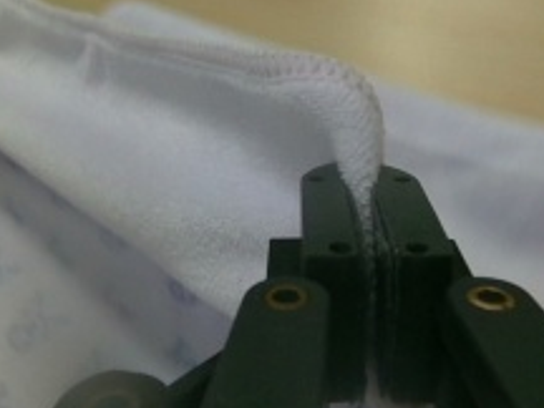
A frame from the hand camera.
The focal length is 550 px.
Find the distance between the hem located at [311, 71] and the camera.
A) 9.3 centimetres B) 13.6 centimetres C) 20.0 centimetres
B
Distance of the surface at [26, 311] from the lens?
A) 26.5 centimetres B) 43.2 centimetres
A
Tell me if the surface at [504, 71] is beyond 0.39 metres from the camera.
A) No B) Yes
A
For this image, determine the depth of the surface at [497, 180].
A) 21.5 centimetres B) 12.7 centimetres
A
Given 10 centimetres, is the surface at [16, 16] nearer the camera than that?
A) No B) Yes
A
